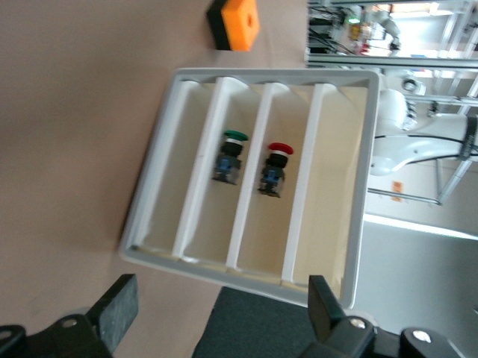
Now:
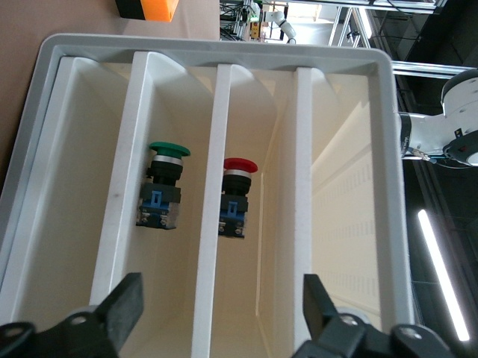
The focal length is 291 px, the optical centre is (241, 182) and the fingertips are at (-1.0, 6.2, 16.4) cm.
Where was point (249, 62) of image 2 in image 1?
[285, 81]
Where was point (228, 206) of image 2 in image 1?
[268, 173]
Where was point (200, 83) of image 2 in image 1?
[257, 94]
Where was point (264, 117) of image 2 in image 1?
[303, 115]
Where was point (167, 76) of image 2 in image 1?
[237, 90]
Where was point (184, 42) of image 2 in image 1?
[247, 70]
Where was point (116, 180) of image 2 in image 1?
[201, 149]
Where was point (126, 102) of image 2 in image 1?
[211, 106]
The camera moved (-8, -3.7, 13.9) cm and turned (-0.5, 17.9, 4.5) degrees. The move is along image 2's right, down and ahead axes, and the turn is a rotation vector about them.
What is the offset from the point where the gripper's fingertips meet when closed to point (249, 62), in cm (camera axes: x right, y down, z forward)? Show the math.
Match in image 1: (285, 81)
Lens distortion: small
Corrected for the turn = (285, 81) rotated by (0.5, -17.9, -4.5) degrees = (185, 78)
Parallax in x = 185 - 249 = -64 px
Pixels from centre = 185 - 241 = -56 px
Depth = (focal length * move right - pixels from centre * move ahead) / parallax = (291 * (-8) - (-56) * 13.9) / (-64) = (-2328 - (-778.4)) / (-64) = -1549.6 / (-64) = 24.2 cm
Right of the camera = (x - centre x) * depth / focal length = (249 - 241) * 24.2 / 291 = 0.7 cm
Down from the camera = (y - centre y) * depth / focal length = (62 - 182) * 24.2 / 291 = -10.0 cm
Offset = (right, down, depth) - fingertips = (0.7, -10.0, 24.2) - (-1.0, 6.2, 16.4) = (1.7, -16.2, 7.8) cm
Between the fingers? no
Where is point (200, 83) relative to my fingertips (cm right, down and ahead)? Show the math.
Match in image 1: (257, 94)
Lens distortion: small
Corrected for the turn = (257, 94) rotated by (0.5, -17.9, -4.5) degrees = (157, 91)
Parallax in x = 157 - 200 = -43 px
Pixels from centre = 157 - 241 = -84 px
Depth = (focal length * move right - pixels from centre * move ahead) / parallax = (291 * (-8) - (-84) * 13.9) / (-43) = (-2328 - (-1167.6)) / (-43) = -1160.4 / (-43) = 27.0 cm
Right of the camera = (x - centre x) * depth / focal length = (200 - 241) * 27.0 / 291 = -3.8 cm
Down from the camera = (y - centre y) * depth / focal length = (83 - 182) * 27.0 / 291 = -9.2 cm
Offset = (right, down, depth) - fingertips = (-3.8, -9.2, 27.0) - (-1.0, 6.2, 16.4) = (-2.8, -15.4, 10.6) cm
Between the fingers? no
